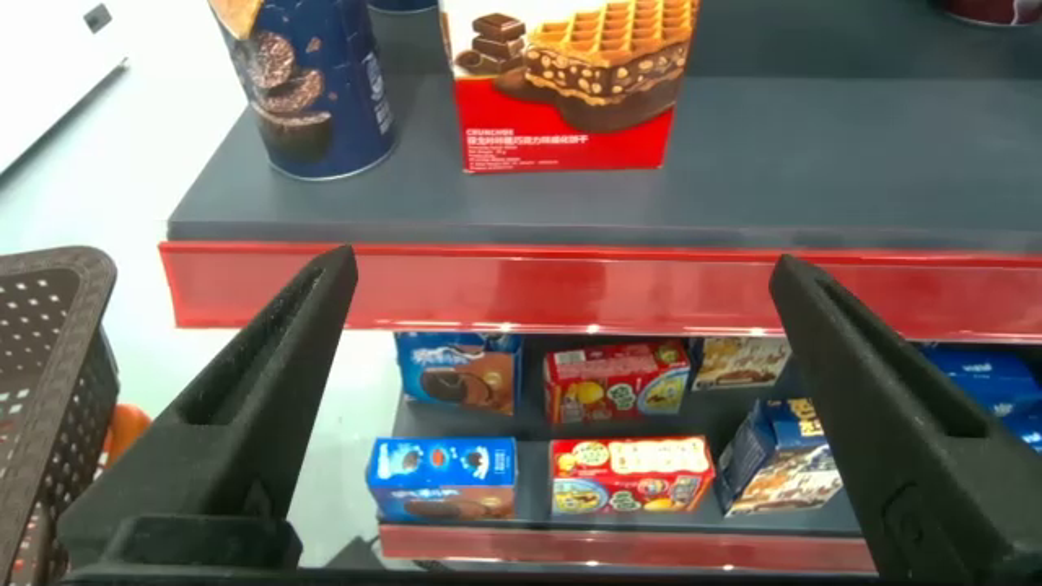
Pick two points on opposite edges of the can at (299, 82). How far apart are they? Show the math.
Actual size ≈ 5.7 cm
Edge pixels: (248, 95), (376, 63)
Size in the image = √((376 - 248)² + (95 - 63)²) = 132 px
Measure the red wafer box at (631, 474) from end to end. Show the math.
Actual size ≈ 15.0 cm
Edge pixels: (551, 476), (713, 473)
Size in the image = √((713 - 551)² + (476 - 473)²) = 162 px
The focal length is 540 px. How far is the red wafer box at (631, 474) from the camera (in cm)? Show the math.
Depth = focal length × actual size / size in the image = 540 × 15.0 / 162 = 50.0 cm
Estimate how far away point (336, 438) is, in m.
1.217
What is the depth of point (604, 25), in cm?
20.3
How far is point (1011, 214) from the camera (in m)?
0.235
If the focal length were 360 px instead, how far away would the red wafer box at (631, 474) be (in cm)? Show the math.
Depth = focal length × actual size / size in the image = 360 × 15.0 / 162 = 33.3 cm
